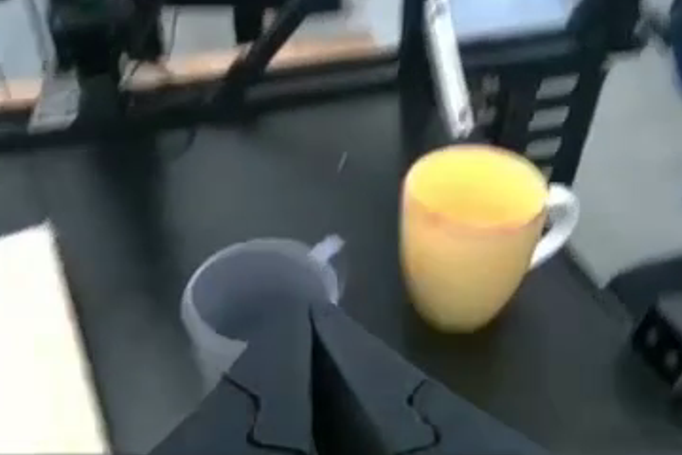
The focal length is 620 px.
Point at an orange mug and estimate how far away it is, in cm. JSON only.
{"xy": [472, 236], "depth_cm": 36.2}
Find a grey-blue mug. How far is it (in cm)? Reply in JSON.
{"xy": [247, 306], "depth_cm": 39.4}
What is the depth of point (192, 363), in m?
0.434
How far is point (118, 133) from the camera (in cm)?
69.8
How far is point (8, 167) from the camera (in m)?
0.657
